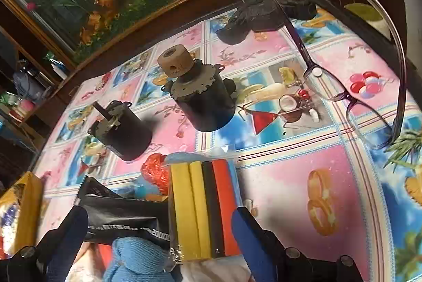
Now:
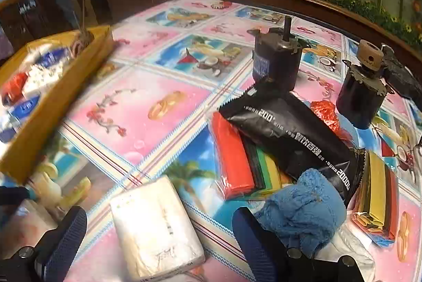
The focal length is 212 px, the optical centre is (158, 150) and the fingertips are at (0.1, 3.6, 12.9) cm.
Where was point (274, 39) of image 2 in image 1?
[104, 126]
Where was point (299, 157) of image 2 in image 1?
[121, 235]
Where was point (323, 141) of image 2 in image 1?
[127, 217]
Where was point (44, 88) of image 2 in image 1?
[13, 244]
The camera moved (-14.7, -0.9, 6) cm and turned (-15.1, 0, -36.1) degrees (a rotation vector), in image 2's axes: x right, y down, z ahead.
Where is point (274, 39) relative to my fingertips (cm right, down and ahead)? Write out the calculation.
Match in image 1: (104, 126)
Lens distortion: too large to triangulate
Estimated depth ~ 18.8 cm
Right of the camera ~ 13.0 cm
Down from the camera ~ -12.4 cm
Offset = (right, down, depth) - fingertips = (13.0, -12.4, 18.8) - (0.1, 3.6, 12.9) = (12.9, -16.0, 5.9) cm
Between the fingers? no
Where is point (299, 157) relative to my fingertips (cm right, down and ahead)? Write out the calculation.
Match in image 1: (121, 235)
Lens distortion: too large to triangulate
Estimated depth ~ 12.9 cm
Right of the camera ~ 10.2 cm
Down from the camera ~ 0.5 cm
Offset = (right, down, depth) - fingertips = (10.2, 0.5, 12.9) - (0.1, 3.6, 12.9) = (10.1, -3.1, 0.0) cm
Between the fingers? no
